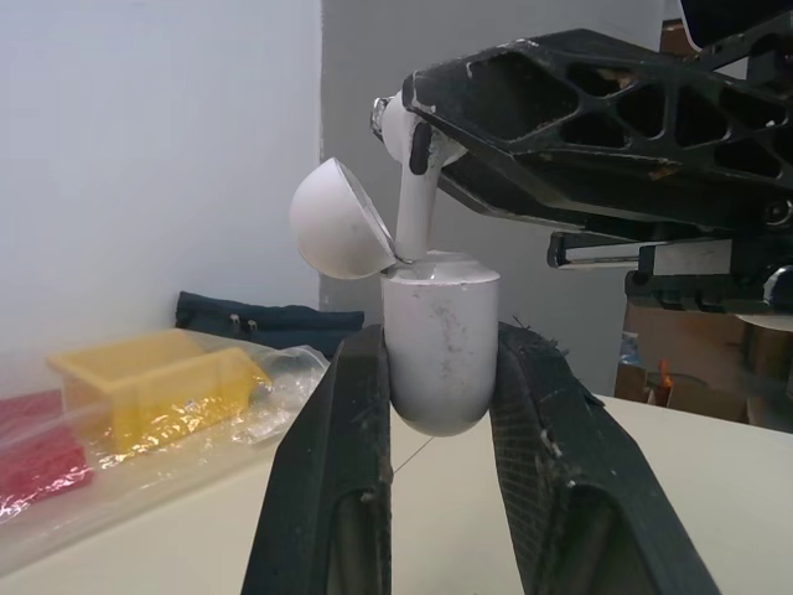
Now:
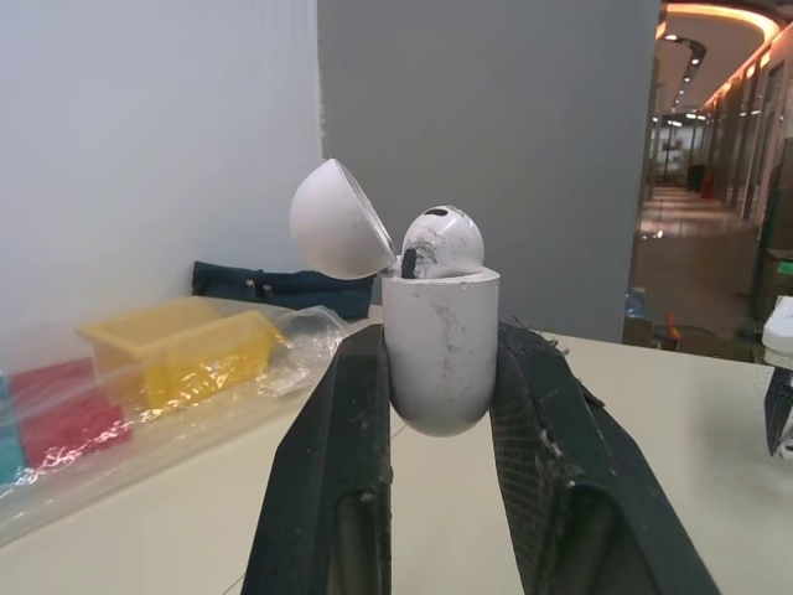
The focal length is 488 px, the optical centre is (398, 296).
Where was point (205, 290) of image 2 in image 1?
[188, 322]
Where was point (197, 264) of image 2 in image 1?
[182, 294]
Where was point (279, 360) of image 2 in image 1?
[258, 403]
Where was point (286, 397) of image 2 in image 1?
[263, 443]
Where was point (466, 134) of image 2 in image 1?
hidden
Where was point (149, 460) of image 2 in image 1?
[106, 512]
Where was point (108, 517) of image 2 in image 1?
[49, 581]
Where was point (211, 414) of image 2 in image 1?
[180, 460]
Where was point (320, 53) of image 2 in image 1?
[320, 91]
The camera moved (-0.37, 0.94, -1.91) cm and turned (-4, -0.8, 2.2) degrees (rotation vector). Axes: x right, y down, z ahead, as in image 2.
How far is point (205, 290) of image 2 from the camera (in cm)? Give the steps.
Same point in image 1: (188, 322)
Lens distortion: small
Corrected for the turn = (188, 322) rotated by (4, 0.8, -2.2) degrees = (197, 296)
Shift in x = 197 - 205 = -8 px, too small to triangulate
Depth ≈ 67.7 cm
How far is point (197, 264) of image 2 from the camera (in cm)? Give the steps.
Same point in image 1: (182, 294)
Lens distortion: small
Corrected for the turn = (182, 294) rotated by (4, 0.8, -2.2) degrees = (189, 268)
Shift in x = 189 - 197 = -8 px, too small to triangulate
Depth ≈ 70.5 cm
